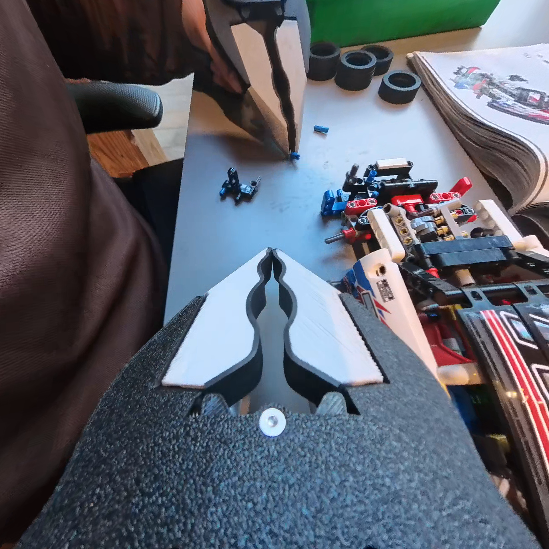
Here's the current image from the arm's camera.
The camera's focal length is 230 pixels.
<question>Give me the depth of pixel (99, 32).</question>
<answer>Approximately 234mm</answer>
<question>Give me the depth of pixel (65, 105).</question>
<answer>Approximately 163mm</answer>
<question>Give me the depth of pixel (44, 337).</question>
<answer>Approximately 137mm</answer>
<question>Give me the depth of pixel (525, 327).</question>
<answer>Approximately 92mm</answer>
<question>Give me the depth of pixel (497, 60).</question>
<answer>Approximately 286mm</answer>
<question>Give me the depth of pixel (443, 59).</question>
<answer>Approximately 278mm</answer>
